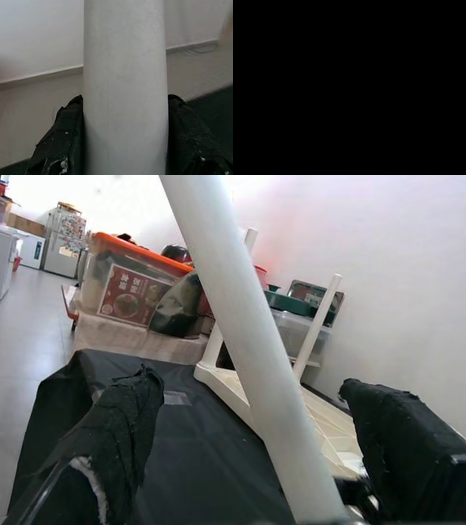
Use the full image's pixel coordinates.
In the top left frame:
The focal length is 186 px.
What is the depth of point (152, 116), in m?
0.069
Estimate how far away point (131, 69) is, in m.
0.068
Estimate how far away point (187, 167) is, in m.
0.060
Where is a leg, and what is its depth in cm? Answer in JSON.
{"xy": [124, 80], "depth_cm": 6.8}
